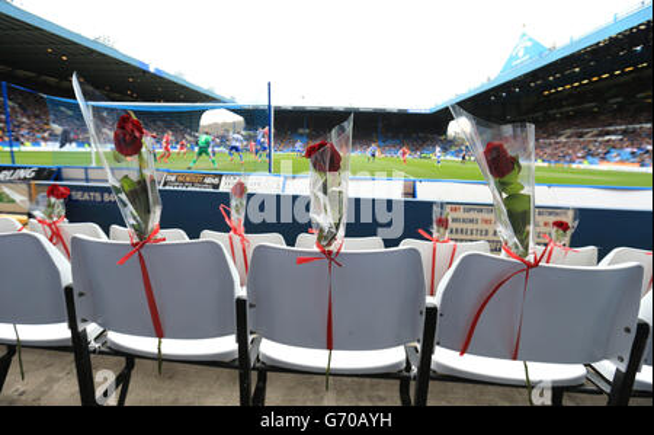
the red rose seen at (128,136) width (real) = 7.2 centimeters.
object length the red ribbon bow seen at (493,293) = 27.0 centimeters.
required jaw opening for the seat leg seen at (80,352) = 3.2 centimeters.
